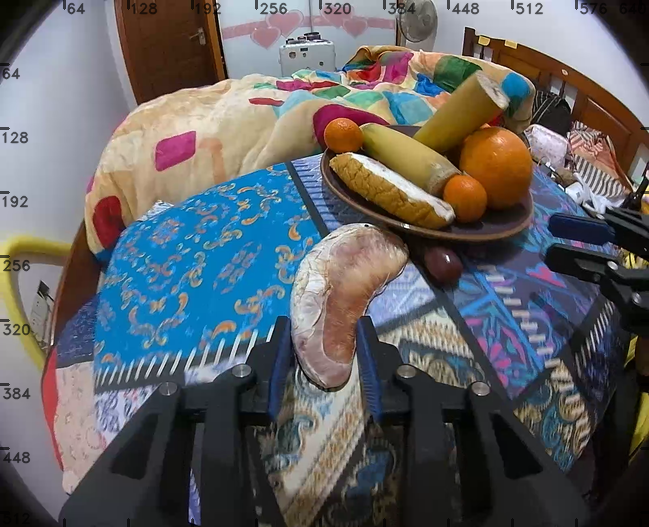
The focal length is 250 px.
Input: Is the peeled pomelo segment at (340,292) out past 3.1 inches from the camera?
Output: Yes
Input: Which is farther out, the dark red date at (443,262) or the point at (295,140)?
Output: The point at (295,140), by depth.
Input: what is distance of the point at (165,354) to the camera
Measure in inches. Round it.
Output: The camera is 5 inches from the point at (165,354).
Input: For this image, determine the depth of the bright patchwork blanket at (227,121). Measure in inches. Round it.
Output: 16 inches or so.
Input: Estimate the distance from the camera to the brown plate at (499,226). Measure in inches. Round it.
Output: Depth: 6 inches.
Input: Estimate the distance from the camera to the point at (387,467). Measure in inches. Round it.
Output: That's 3 inches.
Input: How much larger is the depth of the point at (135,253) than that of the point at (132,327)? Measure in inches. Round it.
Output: Just about 2 inches.
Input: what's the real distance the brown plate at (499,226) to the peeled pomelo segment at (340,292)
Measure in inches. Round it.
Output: They're about 5 inches apart.
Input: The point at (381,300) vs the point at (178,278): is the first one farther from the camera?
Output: No
